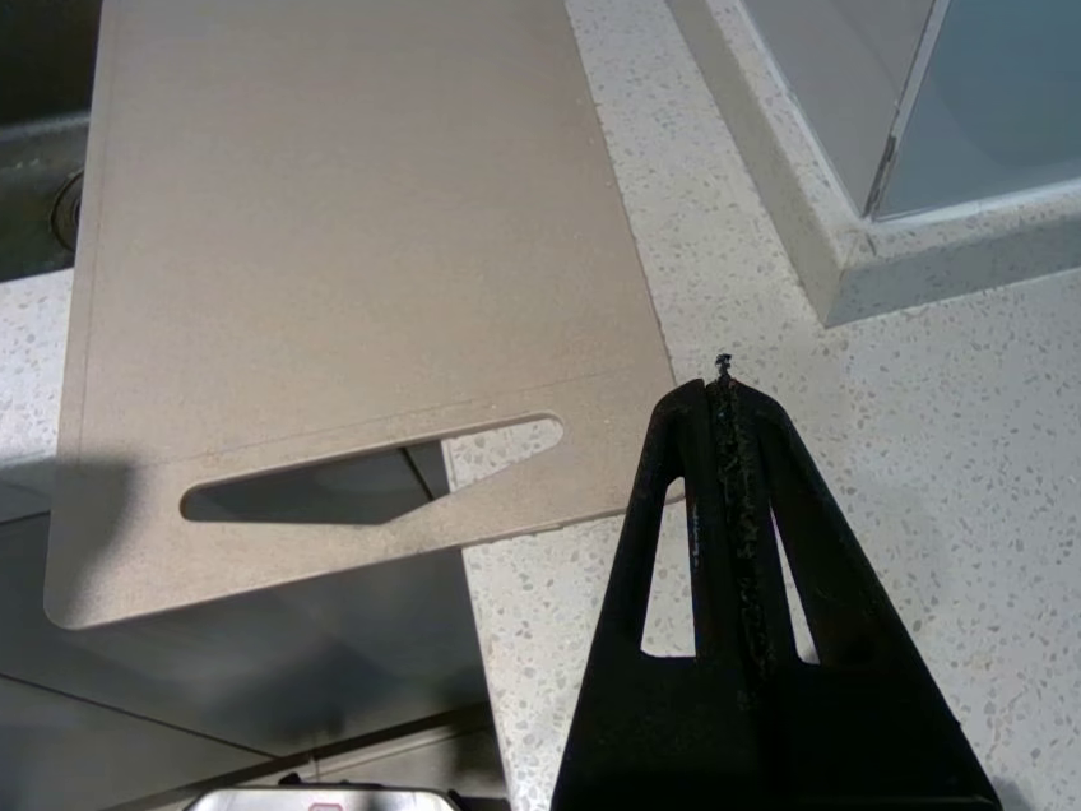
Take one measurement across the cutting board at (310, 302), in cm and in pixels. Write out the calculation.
True size ≈ 24.5 cm
Edges: (72, 302), (650, 302)
Size in the image = 650 - 72 = 578 px
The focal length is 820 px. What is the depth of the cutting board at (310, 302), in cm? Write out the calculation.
Distance from the camera = focal length × true size / size in the image = 820 × 24.5 / 578 = 34.8 cm
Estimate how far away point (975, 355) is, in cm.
33.8
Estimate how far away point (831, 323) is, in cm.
34.6
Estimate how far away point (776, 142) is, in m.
0.347
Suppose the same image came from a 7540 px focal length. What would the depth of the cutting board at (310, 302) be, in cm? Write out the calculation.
Distance from the camera = focal length × true size / size in the image = 7540 × 24.5 / 578 = 319.6 cm
